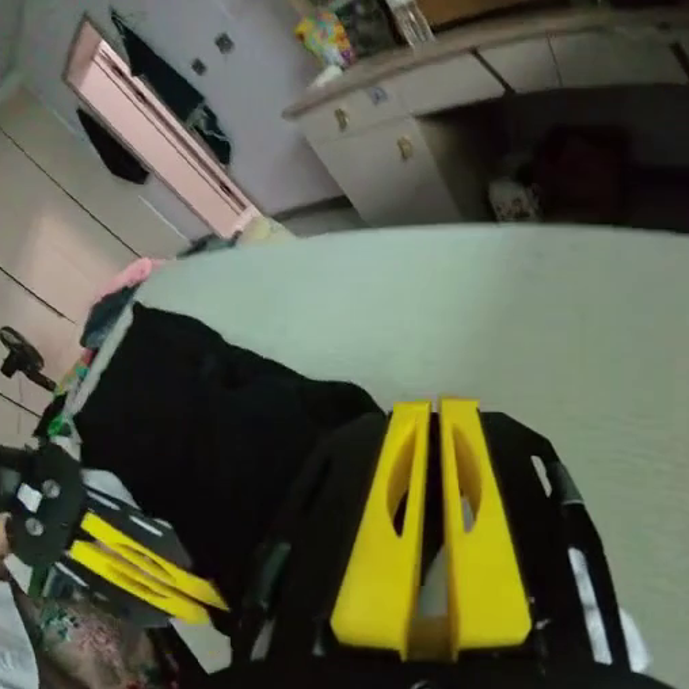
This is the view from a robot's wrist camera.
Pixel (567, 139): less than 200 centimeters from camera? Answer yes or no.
yes
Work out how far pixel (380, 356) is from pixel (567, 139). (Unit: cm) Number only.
148.0
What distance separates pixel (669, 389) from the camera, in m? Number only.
0.175
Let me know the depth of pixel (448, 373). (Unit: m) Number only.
0.290
